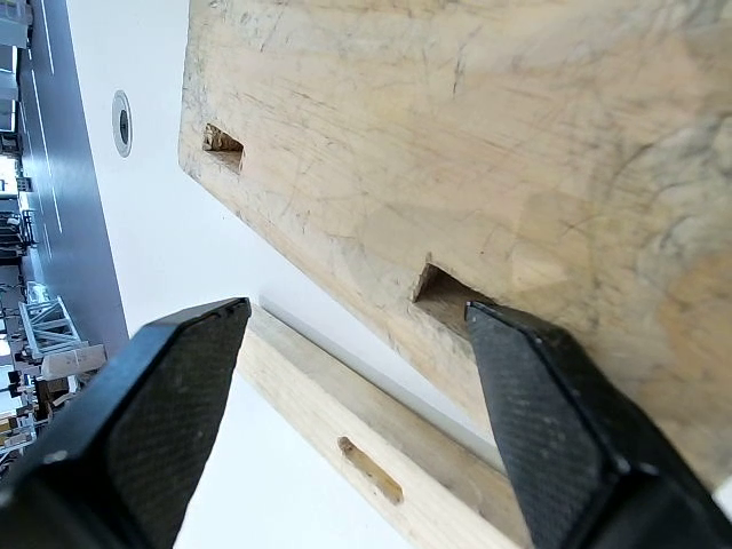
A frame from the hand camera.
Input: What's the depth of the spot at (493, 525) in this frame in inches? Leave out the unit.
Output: 4.2
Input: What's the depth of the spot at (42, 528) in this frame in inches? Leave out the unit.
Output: 1.7
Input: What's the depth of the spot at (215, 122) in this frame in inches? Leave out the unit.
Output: 5.8
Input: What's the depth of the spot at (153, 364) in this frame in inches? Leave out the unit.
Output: 2.4
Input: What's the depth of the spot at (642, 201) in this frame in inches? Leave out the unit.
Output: 2.5
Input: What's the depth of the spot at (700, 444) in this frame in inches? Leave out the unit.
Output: 2.5
